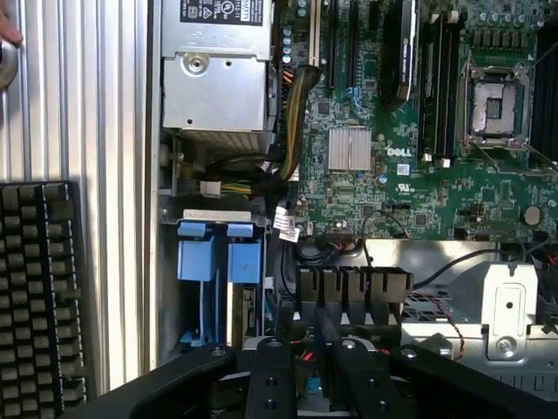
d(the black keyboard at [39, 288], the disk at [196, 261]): 231 millimeters.
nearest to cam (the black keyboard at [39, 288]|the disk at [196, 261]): The disk.
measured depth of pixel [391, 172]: 367 millimeters.
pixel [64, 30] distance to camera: 369 millimeters.
